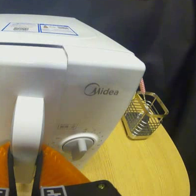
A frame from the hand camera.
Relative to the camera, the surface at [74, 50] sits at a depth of 11 centimetres.
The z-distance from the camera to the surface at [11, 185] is 7 centimetres.
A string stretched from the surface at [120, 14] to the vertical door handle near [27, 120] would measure 57 centimetres.
